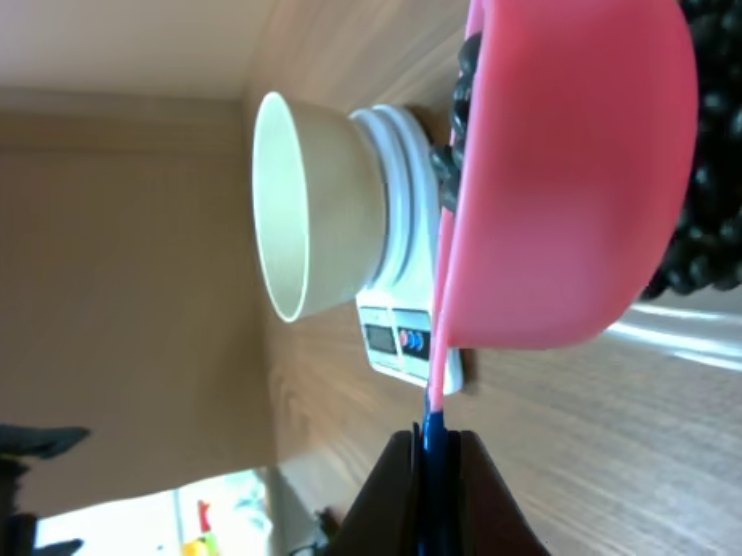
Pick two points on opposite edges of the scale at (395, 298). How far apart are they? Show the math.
True span ~ 21.4 cm
Edge pixels: (393, 106), (400, 377)
Span in pixels = sqrt((400 - 393)**2 + (377 - 106)**2) = 271 px
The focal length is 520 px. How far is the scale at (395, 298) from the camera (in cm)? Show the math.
Depth = focal length * true span / span in pixels = 520 * 21.4 / 271 = 41.1 cm
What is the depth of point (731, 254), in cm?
13.8
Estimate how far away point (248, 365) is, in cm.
109.8
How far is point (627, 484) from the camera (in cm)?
24.7
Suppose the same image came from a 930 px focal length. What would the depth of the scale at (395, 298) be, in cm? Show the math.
Depth = focal length * true span / span in pixels = 930 * 21.4 / 271 = 73.4 cm
